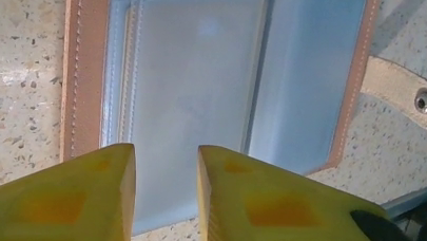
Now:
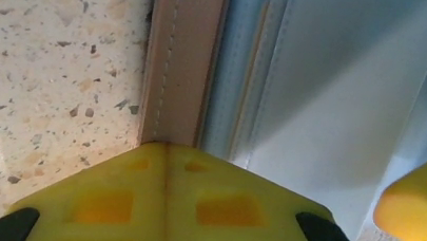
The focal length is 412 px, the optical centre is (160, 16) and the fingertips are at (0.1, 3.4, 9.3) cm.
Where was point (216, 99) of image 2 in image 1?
[108, 77]
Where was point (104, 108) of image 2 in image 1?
[43, 82]
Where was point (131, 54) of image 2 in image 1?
[58, 45]
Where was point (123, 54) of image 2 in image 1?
[53, 45]
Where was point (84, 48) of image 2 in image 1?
[28, 40]
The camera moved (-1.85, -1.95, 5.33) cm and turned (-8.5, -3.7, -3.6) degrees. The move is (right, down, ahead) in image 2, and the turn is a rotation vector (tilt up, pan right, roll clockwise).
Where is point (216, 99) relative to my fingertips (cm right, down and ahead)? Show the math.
Match in image 1: (108, 77)
Lens distortion: small
With the camera's turn undone = (108, 77) rotated by (8.5, 3.7, 3.6) degrees = (134, 13)
Disparity in y = 13 - 99 = -86 px
Pixels from centre = 13 - 16 = -3 px
Depth = (focal length * move down - pixels from centre * move ahead) / disparity = (412 * (-1.95) - (-3) * 5.33) / (-86) = (-803.4 - (-15.99)) / (-86) = -787.41 / (-86) = 9.2 cm
Right of the camera = (x - centre x) * depth / focal length = (216 - 160) * 9.2 / 412 = 1.3 cm
Down from the camera = (y - centre y) * depth / focal length = (99 - 16) * 9.2 / 412 = 1.9 cm
Offset = (right, down, depth) - fingertips = (1.3, 1.9, 9.2) - (0.1, 3.4, 9.3) = (1.2, -1.5, -0.1) cm
Would closing now pinch that exact spot? maybe
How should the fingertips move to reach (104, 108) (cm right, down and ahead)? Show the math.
Match in image 1: (43, 82)
Lens distortion: small
With the camera's turn undone = (43, 82) rotated by (8.5, 3.7, 3.6) degrees = (71, 13)
Disparity in y = 13 - 108 = -95 px
Pixels from centre = 13 - 16 = -3 px
Depth = (focal length * move down - pixels from centre * move ahead) / disparity = (412 * (-1.95) - (-3) * 5.33) / (-95) = (-803.4 - (-15.99)) / (-95) = -787.41 / (-95) = 8.3 cm
Right of the camera = (x - centre x) * depth / focal length = (104 - 160) * 8.3 / 412 = -1.1 cm
Down from the camera = (y - centre y) * depth / focal length = (108 - 16) * 8.3 / 412 = 1.9 cm
Offset = (right, down, depth) - fingertips = (-1.1, 1.9, 8.3) - (0.1, 3.4, 9.3) = (-1.2, -1.5, -1.0) cm
Would closing now pinch that exact spot? no
